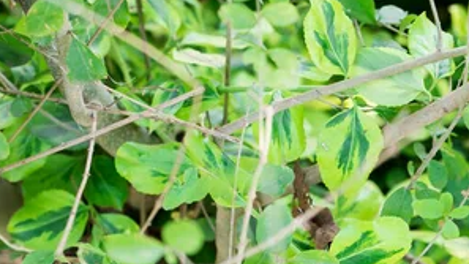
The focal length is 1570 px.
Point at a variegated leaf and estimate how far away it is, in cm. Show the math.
Location: (348, 149)
Opposite edges: (337, 188), (359, 109)
Apparent size = √((359 - 337)² + (188 - 109)²) = 82 px
Physical size ≈ 2.7 cm
Depth = focal length × physical size / apparent size = 1570 × 2.7 / 82 = 51.7 cm
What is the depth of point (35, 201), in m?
0.57
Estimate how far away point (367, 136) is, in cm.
50.7
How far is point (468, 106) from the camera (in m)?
0.51
